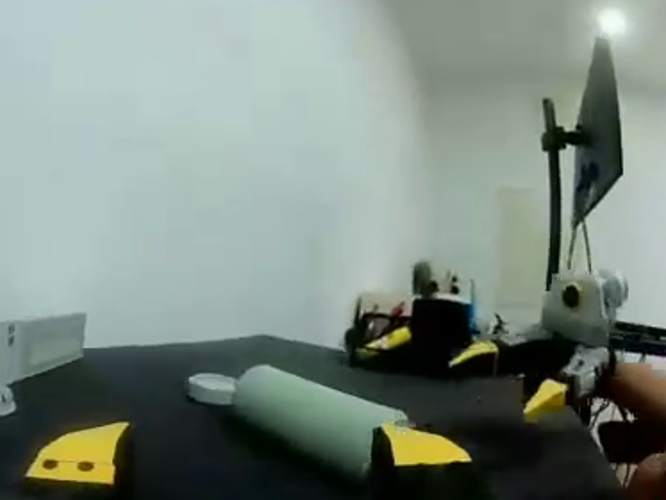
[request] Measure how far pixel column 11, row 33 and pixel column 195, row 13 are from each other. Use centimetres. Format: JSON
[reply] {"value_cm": 40.0}
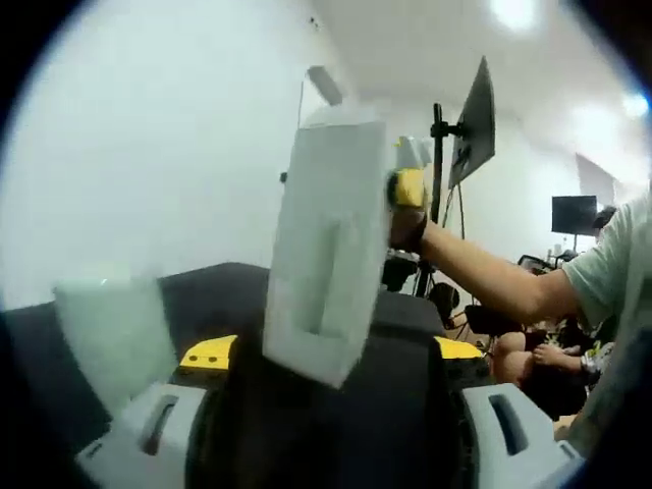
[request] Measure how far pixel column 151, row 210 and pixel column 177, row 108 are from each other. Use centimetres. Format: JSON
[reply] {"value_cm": 29.4}
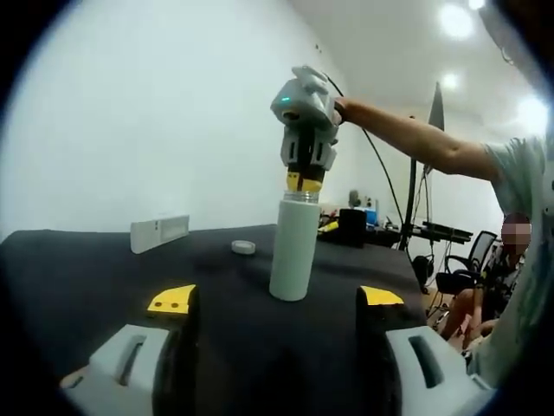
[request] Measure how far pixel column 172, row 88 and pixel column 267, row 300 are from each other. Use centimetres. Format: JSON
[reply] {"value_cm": 64.8}
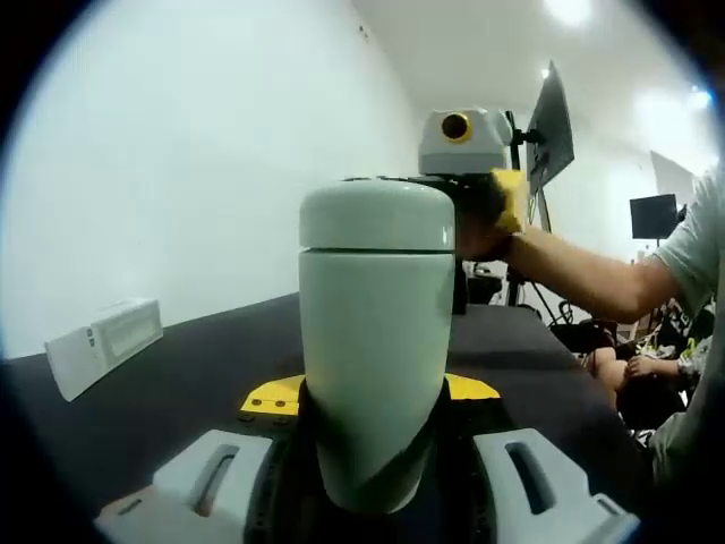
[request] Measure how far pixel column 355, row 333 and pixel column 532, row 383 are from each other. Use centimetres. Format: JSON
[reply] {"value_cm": 25.1}
